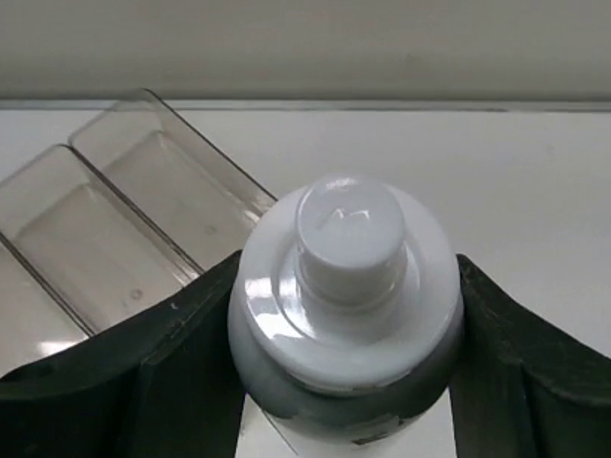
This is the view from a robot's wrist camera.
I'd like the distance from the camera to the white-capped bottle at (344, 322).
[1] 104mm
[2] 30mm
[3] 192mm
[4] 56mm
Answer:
[1]
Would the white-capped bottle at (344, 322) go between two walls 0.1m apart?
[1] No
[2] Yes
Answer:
[2]
